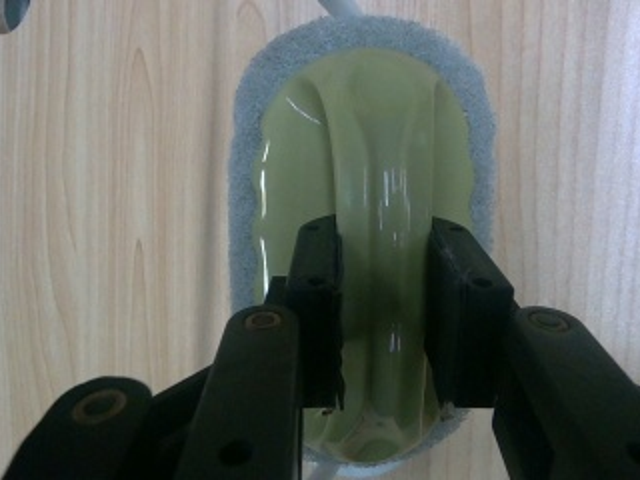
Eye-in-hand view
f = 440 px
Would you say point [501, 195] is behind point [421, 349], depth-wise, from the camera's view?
yes
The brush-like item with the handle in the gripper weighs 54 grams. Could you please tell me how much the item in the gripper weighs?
It weighs 54 grams.
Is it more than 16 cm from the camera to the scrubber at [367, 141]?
no
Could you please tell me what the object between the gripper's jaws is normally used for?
It is normally used for scrubbing surfaces clean.
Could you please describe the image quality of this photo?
The photo is slightly soft and low in resolution, though the main objects are still easy to make out.
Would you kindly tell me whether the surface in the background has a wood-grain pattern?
Yes, the surface has a light wood-grain pattern.
